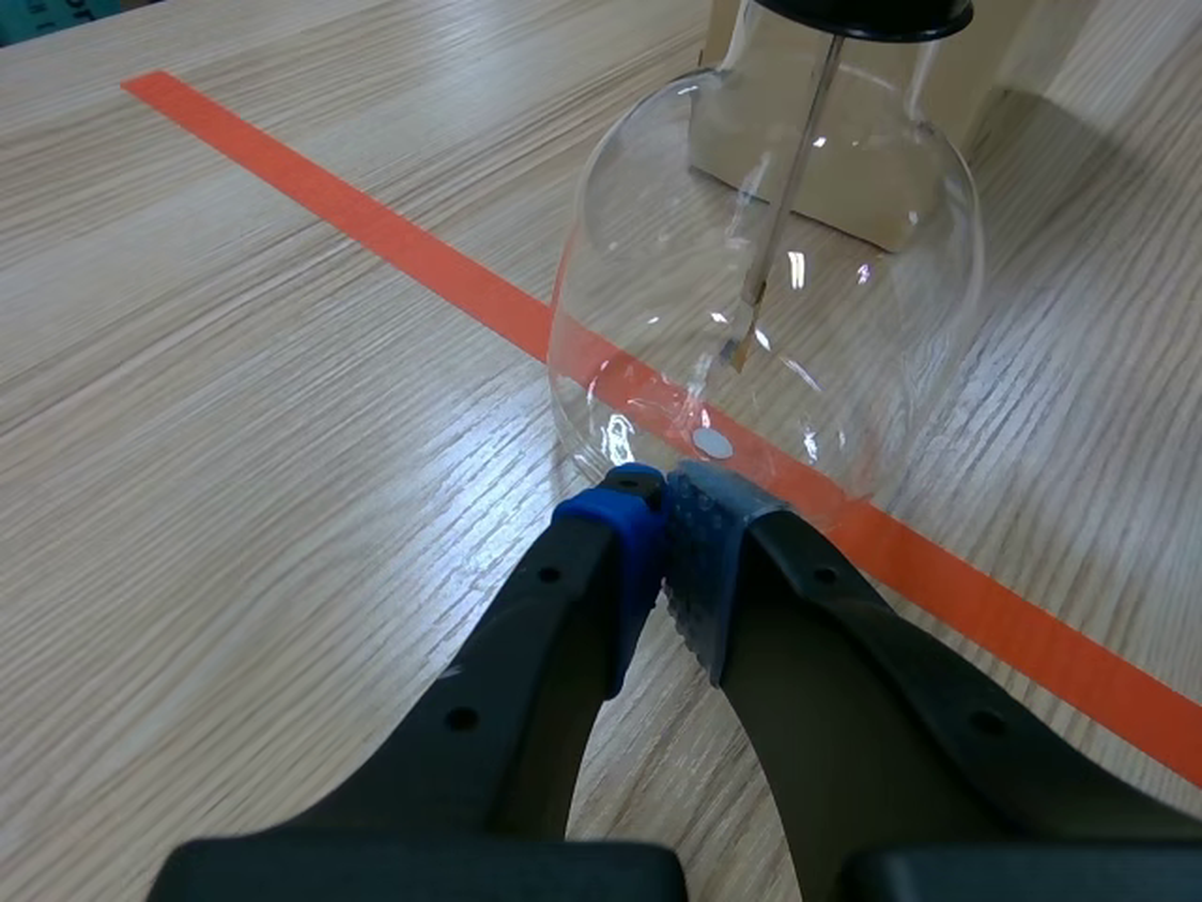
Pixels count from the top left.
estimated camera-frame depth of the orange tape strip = 17.0 cm
